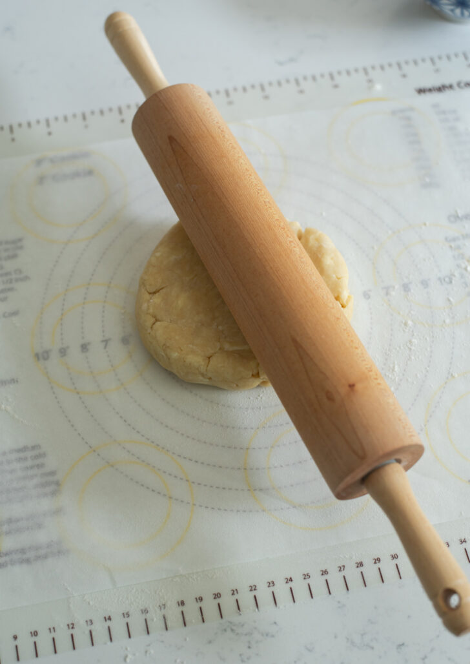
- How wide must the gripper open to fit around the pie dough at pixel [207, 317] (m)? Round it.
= 0.14
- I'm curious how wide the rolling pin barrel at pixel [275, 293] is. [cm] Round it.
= 5
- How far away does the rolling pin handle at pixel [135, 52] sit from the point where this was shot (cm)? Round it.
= 60
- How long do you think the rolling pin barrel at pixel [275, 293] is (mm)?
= 247
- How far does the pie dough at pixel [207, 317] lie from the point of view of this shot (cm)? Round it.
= 55
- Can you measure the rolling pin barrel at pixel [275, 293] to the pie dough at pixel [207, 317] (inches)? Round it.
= 3
